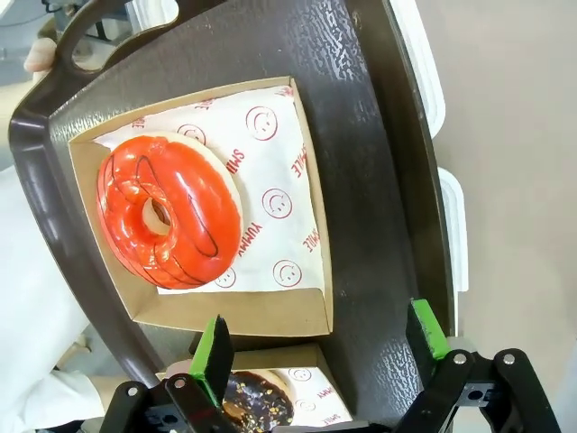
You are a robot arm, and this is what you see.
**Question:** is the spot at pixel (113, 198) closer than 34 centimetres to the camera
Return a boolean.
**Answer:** True

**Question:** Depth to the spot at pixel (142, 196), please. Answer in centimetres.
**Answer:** 16.3 centimetres

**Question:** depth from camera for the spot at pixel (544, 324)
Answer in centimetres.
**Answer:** 41.2 centimetres

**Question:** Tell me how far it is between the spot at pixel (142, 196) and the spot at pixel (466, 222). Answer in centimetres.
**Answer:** 38.3 centimetres

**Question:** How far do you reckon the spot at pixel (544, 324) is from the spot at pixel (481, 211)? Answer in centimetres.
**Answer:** 26.5 centimetres

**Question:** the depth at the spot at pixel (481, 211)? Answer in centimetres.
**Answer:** 37.5 centimetres

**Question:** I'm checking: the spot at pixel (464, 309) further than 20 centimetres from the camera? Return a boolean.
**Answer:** True

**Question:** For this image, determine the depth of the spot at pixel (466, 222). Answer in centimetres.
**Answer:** 38.5 centimetres

